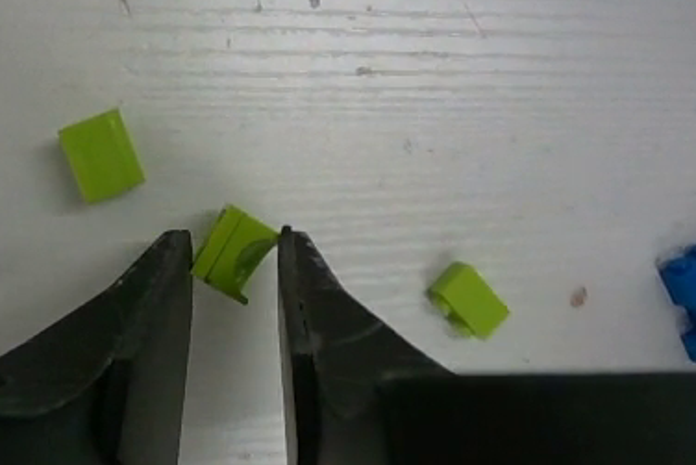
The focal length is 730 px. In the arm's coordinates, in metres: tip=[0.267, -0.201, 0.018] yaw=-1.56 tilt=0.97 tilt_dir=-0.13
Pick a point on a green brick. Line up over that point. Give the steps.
Green brick: at (99, 149)
Where the gripper would land: (241, 245)
Gap right in the picture ~ -0.030 m
Gap up in the picture ~ 0.019 m
Picture right, in the arm's axes = (cos(yaw), sin(yaw)) = (cos(-1.56), sin(-1.56)) = (0.011, -1.000)
Picture up, in the arm's axes = (-sin(yaw), cos(yaw)) = (1.000, 0.011)
Move = gap right * picture right + gap up * picture up = -0.030 * (0.011, -1.000) + 0.019 * (1.000, 0.011) = (0.019, 0.030) m
New position = tip + move = (0.267, -0.201) + (0.019, 0.030) = (0.286, -0.171) m
Distance to move = sqrt(0.019**2 + 0.030**2) = 0.036 m
Already lined up (within 0.02 m)? 0.036 >= 0.02, so no
